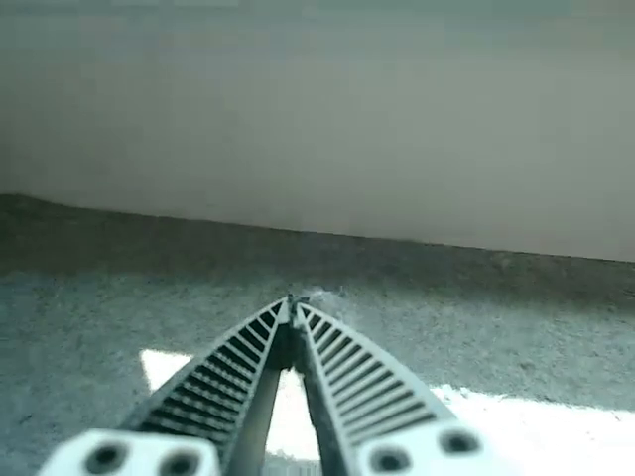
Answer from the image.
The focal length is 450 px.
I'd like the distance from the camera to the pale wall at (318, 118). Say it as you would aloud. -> Four hundred forty-seven millimetres
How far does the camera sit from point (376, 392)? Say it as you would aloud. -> Ninety-one millimetres
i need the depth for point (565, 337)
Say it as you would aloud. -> Three hundred sixty-seven millimetres
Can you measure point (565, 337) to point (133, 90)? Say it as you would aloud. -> Four hundred sixty-five millimetres
